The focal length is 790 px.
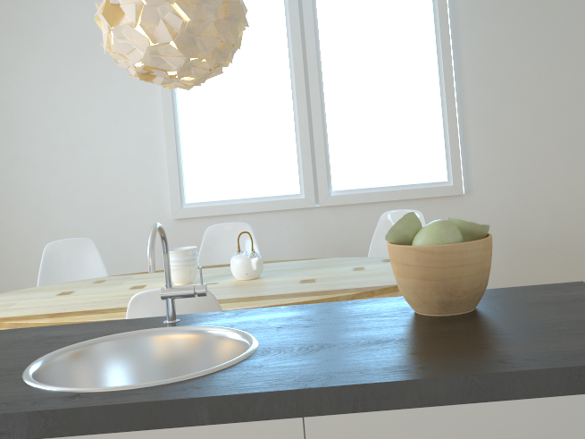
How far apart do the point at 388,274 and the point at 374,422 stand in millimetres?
2205

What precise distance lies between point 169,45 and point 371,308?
1793 millimetres

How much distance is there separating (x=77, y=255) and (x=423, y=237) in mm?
3243

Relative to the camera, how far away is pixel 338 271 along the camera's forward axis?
3553 millimetres

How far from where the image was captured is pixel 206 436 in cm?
117

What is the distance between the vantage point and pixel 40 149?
16.9ft

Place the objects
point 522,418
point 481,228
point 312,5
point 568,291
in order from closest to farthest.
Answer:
point 522,418, point 481,228, point 568,291, point 312,5

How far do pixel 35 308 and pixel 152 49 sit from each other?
1.17 metres

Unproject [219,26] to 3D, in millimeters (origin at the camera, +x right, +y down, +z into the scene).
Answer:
(-297, -781, 3155)

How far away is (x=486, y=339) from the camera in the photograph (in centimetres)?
133

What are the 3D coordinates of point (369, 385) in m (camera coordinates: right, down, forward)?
(0.11, 0.24, 1.15)

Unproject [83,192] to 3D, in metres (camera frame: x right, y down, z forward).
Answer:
(-1.35, -0.18, 5.18)

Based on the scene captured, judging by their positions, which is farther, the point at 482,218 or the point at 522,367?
the point at 482,218

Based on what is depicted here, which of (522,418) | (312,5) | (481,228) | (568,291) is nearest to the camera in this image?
(522,418)

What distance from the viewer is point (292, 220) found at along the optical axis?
514 centimetres

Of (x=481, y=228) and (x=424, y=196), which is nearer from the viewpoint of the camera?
(x=481, y=228)

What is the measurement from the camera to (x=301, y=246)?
5157mm

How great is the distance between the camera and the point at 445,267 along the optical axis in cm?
147

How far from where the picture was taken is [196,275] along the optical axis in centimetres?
380

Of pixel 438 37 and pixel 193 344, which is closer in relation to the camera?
pixel 193 344

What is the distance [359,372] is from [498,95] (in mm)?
4130

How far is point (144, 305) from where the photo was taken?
2.47 meters

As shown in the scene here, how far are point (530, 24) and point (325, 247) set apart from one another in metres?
1.95
